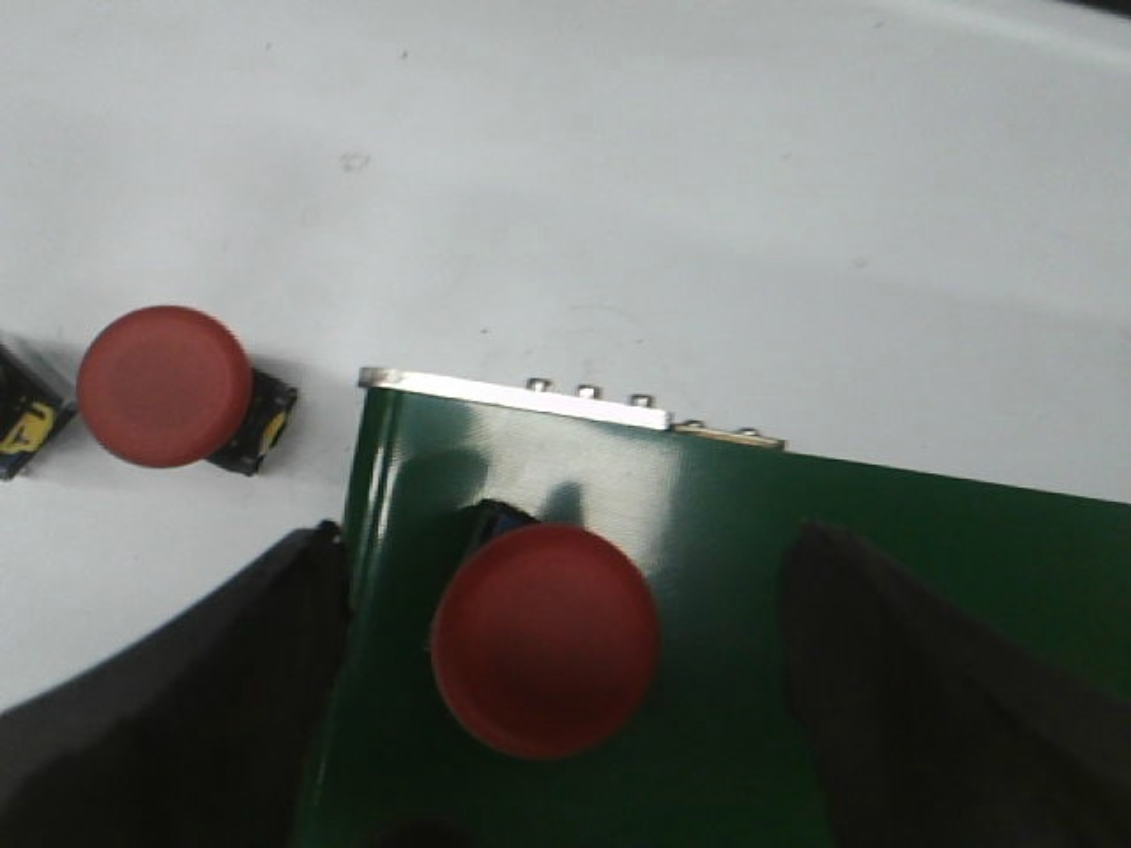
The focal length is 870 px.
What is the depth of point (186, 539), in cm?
27.5
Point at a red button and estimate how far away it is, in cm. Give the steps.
Location: (543, 628)
Endpoints: (463, 725), (628, 560)
Apparent size = sqrt((628 - 463)^2 + (725 - 560)^2) = 233 px
Physical size ≈ 4.1 cm
Distance from the camera = focal length * physical size / apparent size = 870 * 4.1 / 233 = 15.3 cm
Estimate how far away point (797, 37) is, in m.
0.323
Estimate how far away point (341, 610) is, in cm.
11.0
